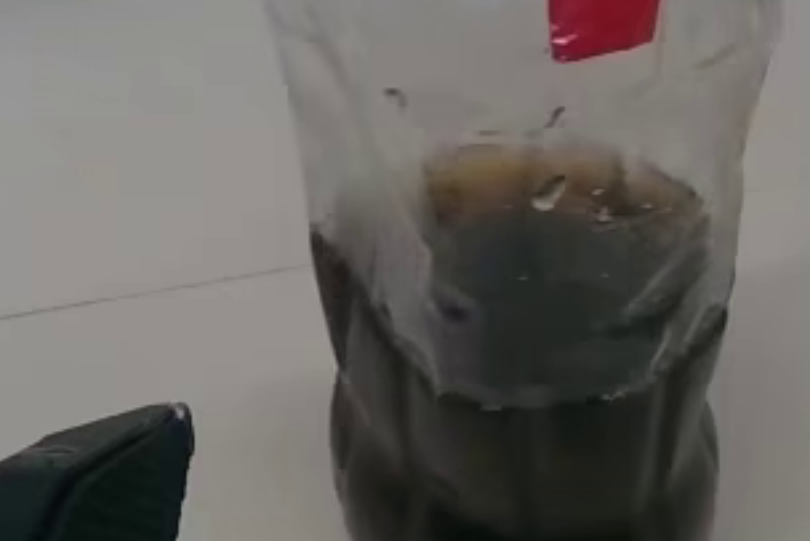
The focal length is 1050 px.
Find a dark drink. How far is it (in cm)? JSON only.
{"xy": [526, 449], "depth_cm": 13.5}
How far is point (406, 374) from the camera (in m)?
0.14
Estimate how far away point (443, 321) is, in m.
0.13
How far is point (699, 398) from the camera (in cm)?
14.4
